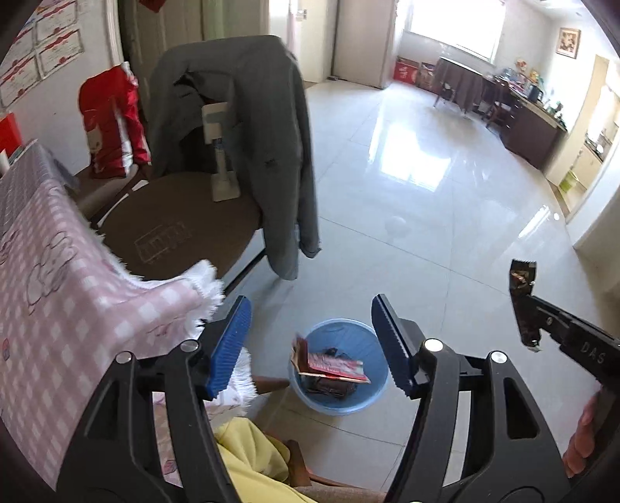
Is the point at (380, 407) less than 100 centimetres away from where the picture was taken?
yes

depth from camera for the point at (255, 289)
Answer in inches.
Estimated at 34.4 inches.

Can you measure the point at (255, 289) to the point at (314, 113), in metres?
My estimate is 1.615 metres.

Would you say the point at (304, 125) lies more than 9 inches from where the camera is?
yes

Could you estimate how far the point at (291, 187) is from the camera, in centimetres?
The point at (291, 187) sits about 47.2 centimetres away.

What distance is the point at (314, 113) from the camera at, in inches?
It's about 73.1 inches away.

